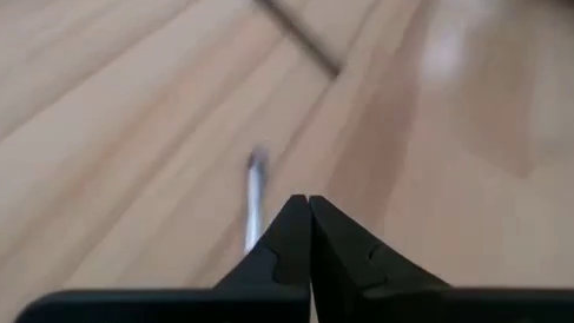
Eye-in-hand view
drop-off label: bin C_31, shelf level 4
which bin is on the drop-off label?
The label says bin C_31.
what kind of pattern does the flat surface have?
streaky grain lines
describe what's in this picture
A blurry close-up of a pale wooden surface with a thin silvery, dark-tipped object and another dark thin item on it, and black gripper fingers along the bottom edge.
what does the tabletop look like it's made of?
light wood
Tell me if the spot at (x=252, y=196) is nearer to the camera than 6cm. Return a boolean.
False
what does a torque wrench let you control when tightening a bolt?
how much torque is applied
